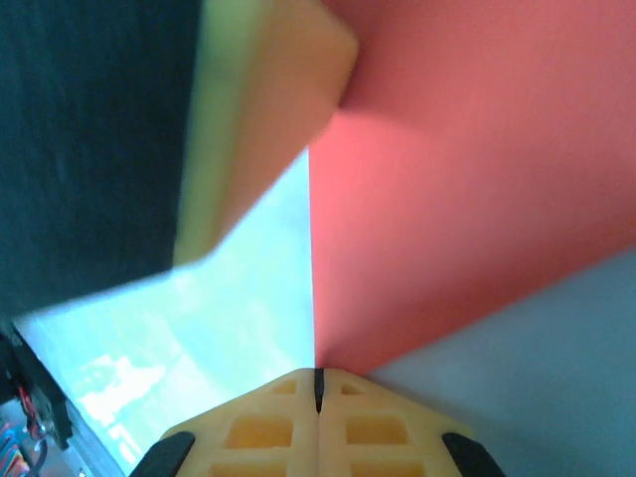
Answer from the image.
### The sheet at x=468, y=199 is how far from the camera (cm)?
The camera is separated from the sheet at x=468, y=199 by 6.1 cm.

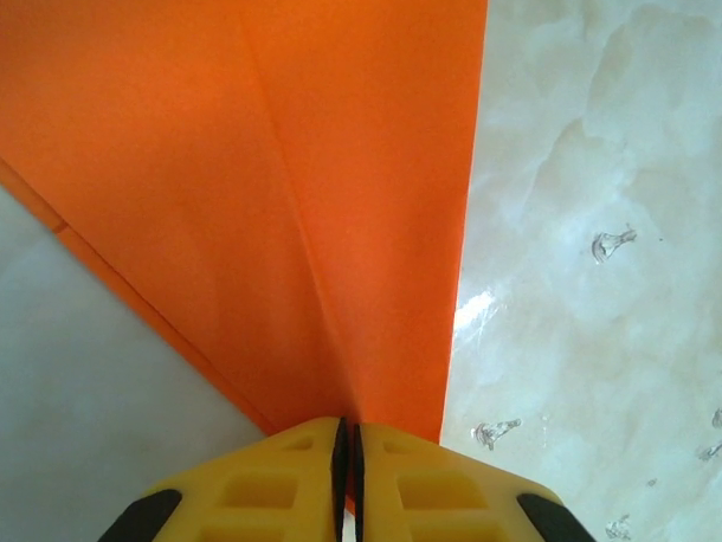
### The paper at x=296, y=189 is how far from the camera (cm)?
The camera is separated from the paper at x=296, y=189 by 8.5 cm.

